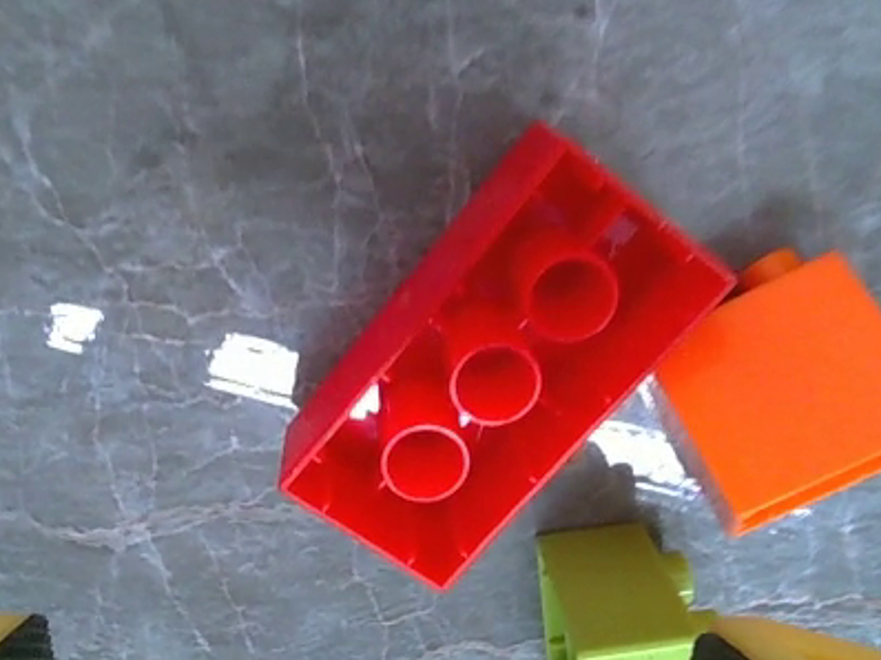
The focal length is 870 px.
1. Coming at the orange lego located at (800, 393) from the same side as the lime green lego located at (618, 621): is that the left or right in the camera image?
Left.
2. Which is nearer to bumping into the bottom border of the picture: the orange lego located at (800, 393) or the lime green lego located at (618, 621)?
The lime green lego.
3. If a cloth were dragged sideways across the view toward the right, which would be the final one it met, the orange lego located at (800, 393) or the lime green lego located at (618, 621)?
The orange lego.
